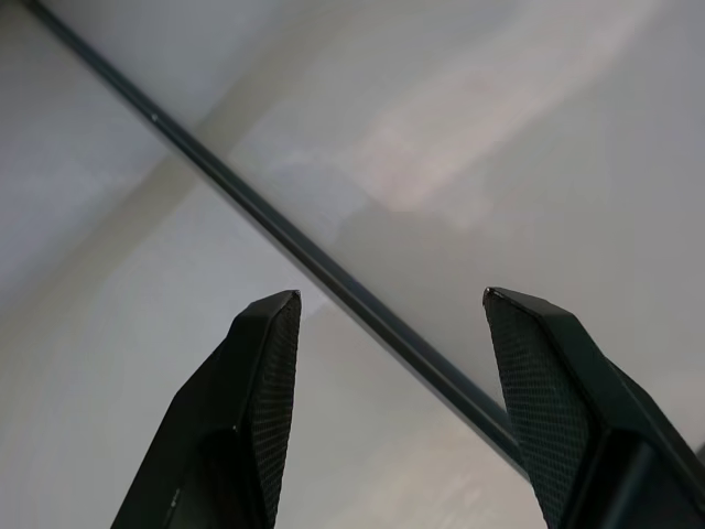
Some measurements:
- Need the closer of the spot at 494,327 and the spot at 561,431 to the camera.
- the spot at 561,431
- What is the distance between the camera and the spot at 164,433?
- 6.2 cm
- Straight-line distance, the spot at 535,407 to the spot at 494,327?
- 3.2 cm
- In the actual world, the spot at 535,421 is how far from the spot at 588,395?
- 1.6 cm
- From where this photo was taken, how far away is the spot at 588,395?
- 6.2 cm
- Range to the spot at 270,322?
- 7.7 cm
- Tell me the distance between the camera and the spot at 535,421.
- 7.5 cm
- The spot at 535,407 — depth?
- 7.5 cm
